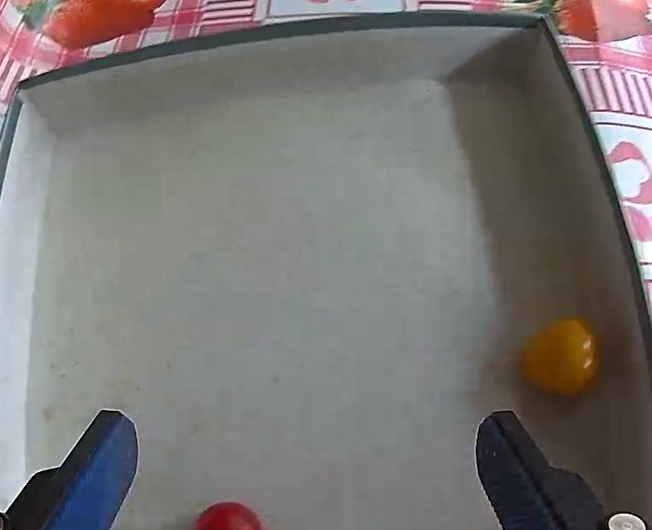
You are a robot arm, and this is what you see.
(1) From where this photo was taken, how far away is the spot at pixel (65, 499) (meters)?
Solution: The spot at pixel (65, 499) sits about 0.075 m away.
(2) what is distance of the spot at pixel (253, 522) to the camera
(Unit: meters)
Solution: 0.139 m, roughly.
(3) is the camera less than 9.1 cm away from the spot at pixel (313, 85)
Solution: No
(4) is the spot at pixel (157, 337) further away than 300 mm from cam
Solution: No
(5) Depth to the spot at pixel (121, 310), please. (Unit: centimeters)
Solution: Roughly 17.6 cm from the viewpoint.
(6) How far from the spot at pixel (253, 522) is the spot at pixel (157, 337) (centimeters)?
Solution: approx 6.9 cm
